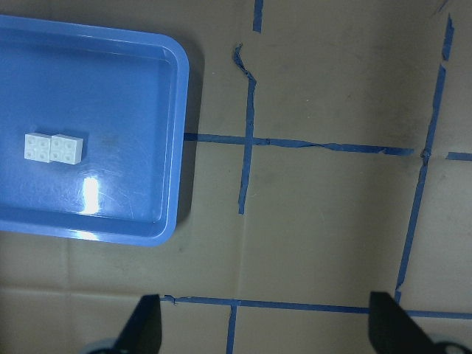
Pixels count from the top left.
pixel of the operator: No operator visible
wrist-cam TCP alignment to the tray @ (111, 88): Left by 6.8 inches, up by 5.7 inches
